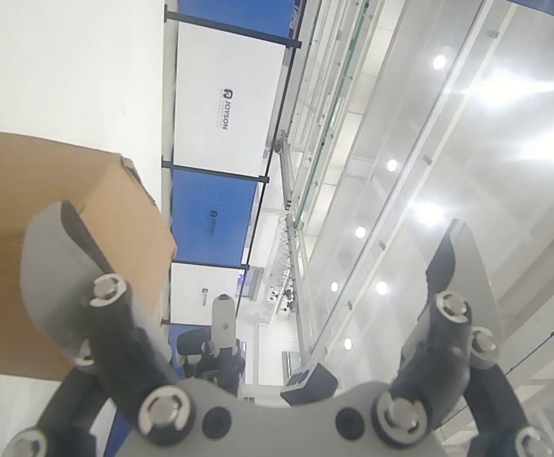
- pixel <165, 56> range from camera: 9.3 feet.
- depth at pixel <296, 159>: 22.8 feet.
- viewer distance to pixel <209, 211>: 12.5 feet.
